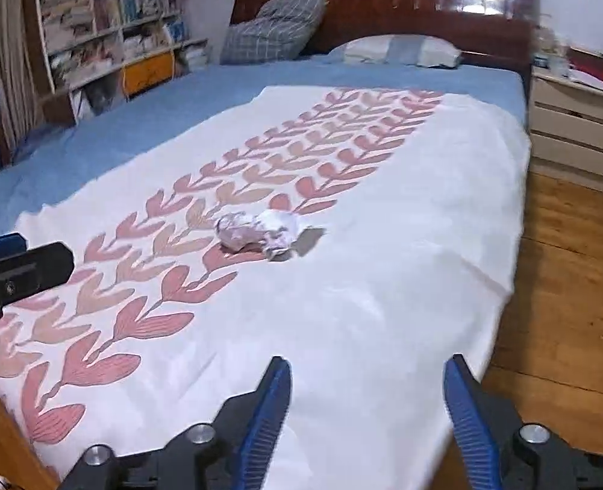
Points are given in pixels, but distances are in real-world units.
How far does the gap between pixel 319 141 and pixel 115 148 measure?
2.191 feet

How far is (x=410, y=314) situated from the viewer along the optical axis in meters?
0.342

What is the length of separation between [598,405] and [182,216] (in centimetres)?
104.1

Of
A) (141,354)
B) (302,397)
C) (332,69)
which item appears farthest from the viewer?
(332,69)

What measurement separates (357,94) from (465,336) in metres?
0.901

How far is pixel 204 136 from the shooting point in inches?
36.60

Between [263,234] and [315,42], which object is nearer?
[263,234]

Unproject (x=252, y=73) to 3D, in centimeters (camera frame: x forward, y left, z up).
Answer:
(158.6, 24.9, 78.4)

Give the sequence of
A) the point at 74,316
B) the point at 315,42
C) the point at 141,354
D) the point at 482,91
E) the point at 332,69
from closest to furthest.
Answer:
the point at 141,354 < the point at 74,316 < the point at 482,91 < the point at 332,69 < the point at 315,42

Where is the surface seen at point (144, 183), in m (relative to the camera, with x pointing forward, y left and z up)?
(0.744, 0.341, 0.134)

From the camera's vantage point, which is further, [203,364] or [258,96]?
[258,96]

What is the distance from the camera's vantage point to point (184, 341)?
0.338 meters

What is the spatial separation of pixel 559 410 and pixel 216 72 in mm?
2014

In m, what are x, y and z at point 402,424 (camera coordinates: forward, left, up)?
(0.260, -0.076, -0.141)

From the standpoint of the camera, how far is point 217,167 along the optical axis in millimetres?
748

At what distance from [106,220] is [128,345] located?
0.385 m

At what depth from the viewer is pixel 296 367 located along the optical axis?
305 mm

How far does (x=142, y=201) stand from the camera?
0.680 meters

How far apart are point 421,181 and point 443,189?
0.049 metres

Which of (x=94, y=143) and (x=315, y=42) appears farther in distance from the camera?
(x=315, y=42)

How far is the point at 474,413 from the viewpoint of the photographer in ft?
0.256

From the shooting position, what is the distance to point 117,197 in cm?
71.7

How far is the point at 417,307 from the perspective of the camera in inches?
13.74
